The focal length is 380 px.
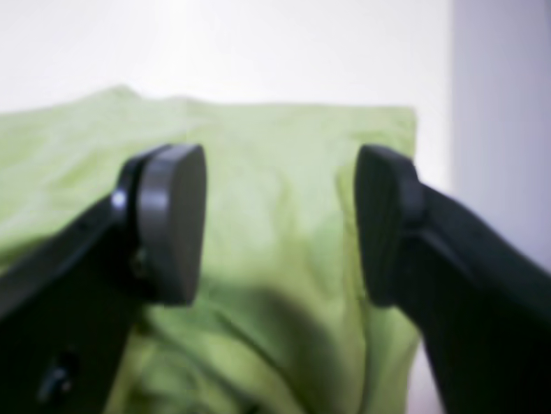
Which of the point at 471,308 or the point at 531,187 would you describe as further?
the point at 531,187

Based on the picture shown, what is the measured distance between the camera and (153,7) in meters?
0.29

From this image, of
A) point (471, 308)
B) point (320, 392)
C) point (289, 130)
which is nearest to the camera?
point (471, 308)

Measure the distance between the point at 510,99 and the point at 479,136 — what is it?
58 millimetres

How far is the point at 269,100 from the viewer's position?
27.6cm

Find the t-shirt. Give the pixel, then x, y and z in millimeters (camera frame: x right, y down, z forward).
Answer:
[3,173], at (-159, -20, 223)

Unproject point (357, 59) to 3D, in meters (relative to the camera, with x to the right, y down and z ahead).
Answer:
(0.066, -0.120, 0.306)

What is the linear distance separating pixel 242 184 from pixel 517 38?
1.020ft

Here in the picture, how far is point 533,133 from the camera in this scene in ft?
1.02

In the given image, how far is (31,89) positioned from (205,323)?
19.1 cm

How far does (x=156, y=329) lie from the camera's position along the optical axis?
0.20 metres

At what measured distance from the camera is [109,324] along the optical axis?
82 millimetres

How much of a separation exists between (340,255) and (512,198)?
0.489 ft

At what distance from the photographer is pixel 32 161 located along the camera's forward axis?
22.8cm

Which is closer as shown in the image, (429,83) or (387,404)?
(387,404)

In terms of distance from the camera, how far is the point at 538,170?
0.30 metres

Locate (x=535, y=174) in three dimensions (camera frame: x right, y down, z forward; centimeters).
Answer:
(20.3, -2.5, 29.5)

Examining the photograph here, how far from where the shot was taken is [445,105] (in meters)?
0.30
